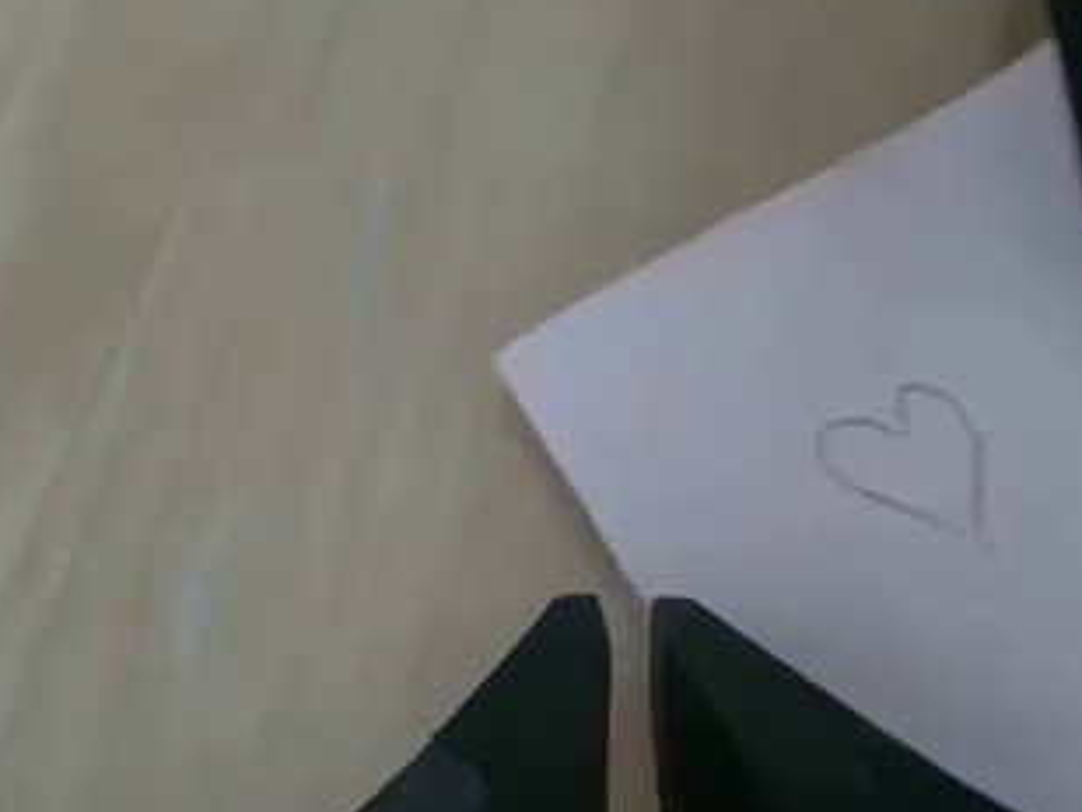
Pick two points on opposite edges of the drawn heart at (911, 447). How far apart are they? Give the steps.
True span ~ 1.5 cm
Edges: (841, 419), (984, 477)
Apparent span = sqrt((984 - 841)**2 + (477 - 419)**2) = 154 px
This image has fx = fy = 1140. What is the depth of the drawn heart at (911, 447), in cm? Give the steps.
Distance from the camera = focal length * true span / apparent span = 1140 * 1.5 / 154 = 11.1 cm
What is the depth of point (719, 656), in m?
0.09
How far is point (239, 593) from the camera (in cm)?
12.4
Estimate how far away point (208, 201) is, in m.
0.14
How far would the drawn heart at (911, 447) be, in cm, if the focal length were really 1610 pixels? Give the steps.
Distance from the camera = focal length * true span / apparent span = 1610 * 1.5 / 154 = 15.7 cm
